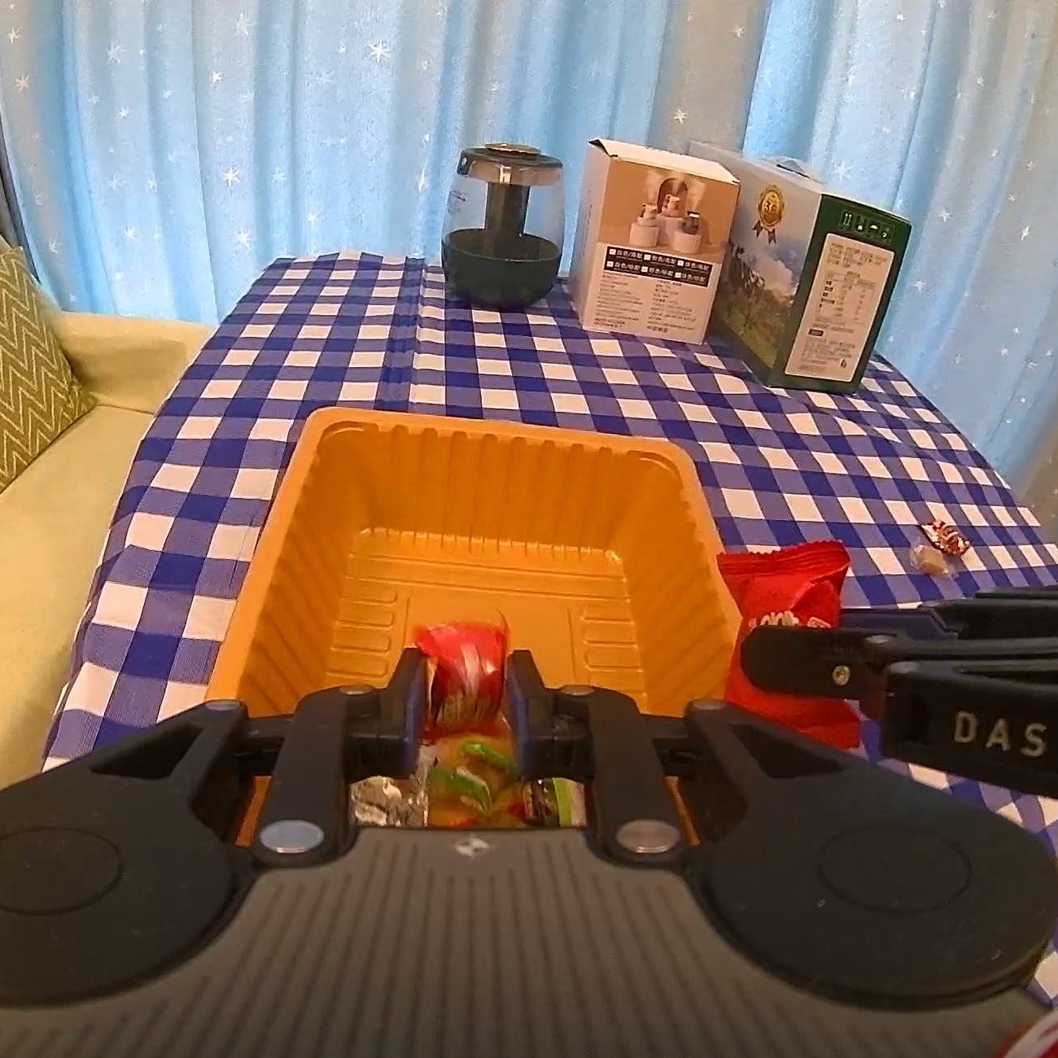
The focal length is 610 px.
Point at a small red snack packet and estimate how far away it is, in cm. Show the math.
Position in the image: (466, 652)
Opposite edges: (459, 622), (470, 730)
Span in pixels = sqrt((470 - 459)**2 + (730 - 622)**2) = 109 px
True span ~ 2.8 cm
Depth = focal length * true span / span in pixels = 610 * 2.8 / 109 = 15.7 cm
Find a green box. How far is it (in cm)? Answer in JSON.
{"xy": [814, 262], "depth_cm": 45.1}
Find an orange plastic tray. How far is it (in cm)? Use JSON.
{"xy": [403, 523], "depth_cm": 35.1}
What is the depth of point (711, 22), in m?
0.50
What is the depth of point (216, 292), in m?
1.00
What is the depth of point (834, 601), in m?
0.16
